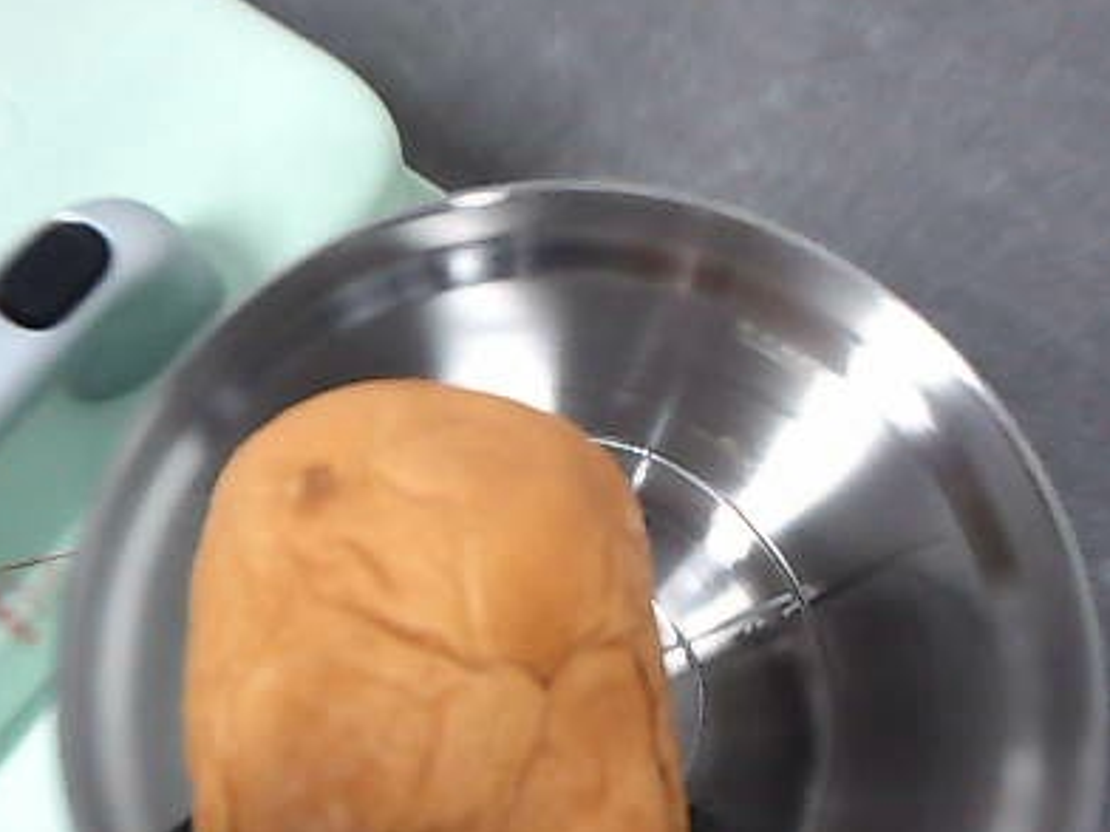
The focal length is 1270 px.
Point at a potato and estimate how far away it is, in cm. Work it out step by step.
Location: (445, 813)
Endpoints: (195, 827), (687, 798)
Size in the image = sqrt((687 - 195)^2 + (827 - 798)^2) = 493 px
Real size ≈ 4.3 cm
Depth = focal length * real size / size in the image = 1270 * 4.3 / 493 = 11.1 cm
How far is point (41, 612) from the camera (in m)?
0.25
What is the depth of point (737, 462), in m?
0.23
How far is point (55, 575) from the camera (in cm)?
25.0
